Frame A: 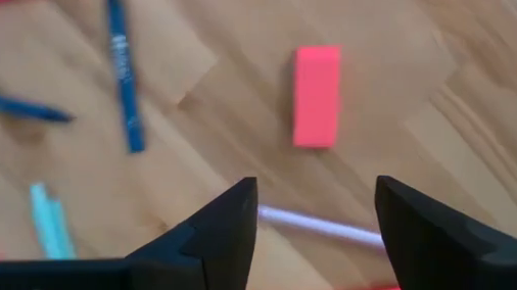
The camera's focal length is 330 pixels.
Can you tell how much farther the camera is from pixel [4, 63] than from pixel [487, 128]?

Roughly 0.040 meters farther from the camera.

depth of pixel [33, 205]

0.208 meters.

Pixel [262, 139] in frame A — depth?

I'd say 0.177 meters.

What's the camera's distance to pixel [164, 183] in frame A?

Depth: 0.191 meters.

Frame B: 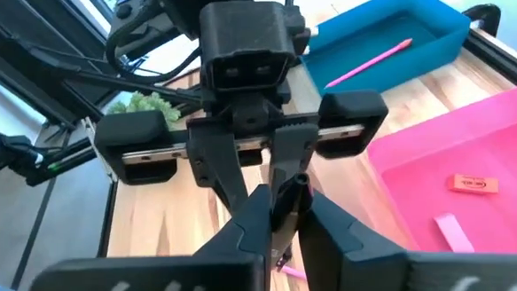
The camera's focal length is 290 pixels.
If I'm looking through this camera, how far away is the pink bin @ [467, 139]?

Looks like 0.399 meters.

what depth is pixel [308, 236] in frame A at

Roughly 0.182 meters.

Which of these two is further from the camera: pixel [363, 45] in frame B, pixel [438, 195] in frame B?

I think pixel [363, 45] in frame B.

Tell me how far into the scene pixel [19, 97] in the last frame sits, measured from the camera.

2.539 meters from the camera.

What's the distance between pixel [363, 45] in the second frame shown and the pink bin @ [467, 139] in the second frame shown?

Close to 0.285 meters.

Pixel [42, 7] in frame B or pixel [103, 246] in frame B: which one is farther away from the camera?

My answer is pixel [42, 7] in frame B.

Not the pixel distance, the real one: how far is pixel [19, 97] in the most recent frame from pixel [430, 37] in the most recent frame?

Around 3.167 meters.

